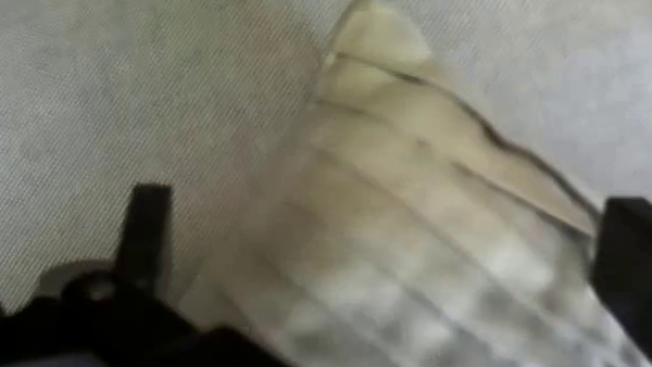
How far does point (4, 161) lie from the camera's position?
10.07 inches

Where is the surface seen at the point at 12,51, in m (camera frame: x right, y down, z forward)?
(-0.106, -0.045, 0.258)

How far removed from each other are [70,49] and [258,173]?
2.99 inches

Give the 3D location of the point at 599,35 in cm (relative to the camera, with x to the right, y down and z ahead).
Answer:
(8.1, -4.5, 25.0)

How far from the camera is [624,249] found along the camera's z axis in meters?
0.159

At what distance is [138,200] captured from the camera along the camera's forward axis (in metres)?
0.144

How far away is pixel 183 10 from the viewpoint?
25.4cm

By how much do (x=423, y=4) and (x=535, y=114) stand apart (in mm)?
47

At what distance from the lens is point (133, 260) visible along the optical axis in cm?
12.5

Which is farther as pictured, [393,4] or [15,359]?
[393,4]

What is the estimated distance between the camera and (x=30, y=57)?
10.11 inches

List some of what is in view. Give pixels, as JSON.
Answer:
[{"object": "cream pillow", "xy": [430, 211]}]

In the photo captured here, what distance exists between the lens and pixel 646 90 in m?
0.249

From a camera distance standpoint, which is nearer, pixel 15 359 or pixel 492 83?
pixel 15 359

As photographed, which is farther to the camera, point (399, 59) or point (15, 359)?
point (399, 59)

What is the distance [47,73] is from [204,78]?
54 millimetres

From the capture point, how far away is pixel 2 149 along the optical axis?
0.256 m

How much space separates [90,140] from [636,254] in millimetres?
169
